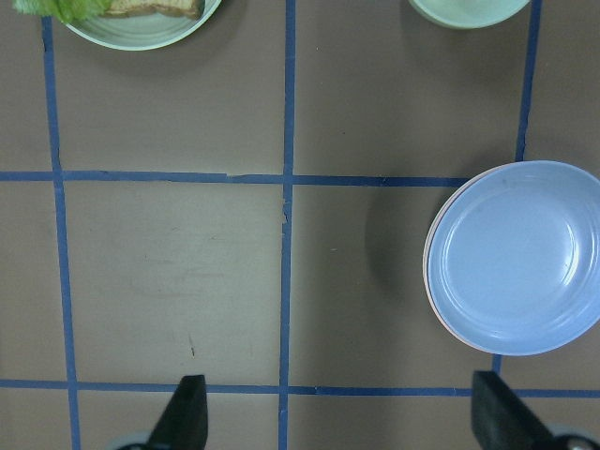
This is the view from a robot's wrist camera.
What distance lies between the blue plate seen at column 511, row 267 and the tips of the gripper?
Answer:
37.8 cm
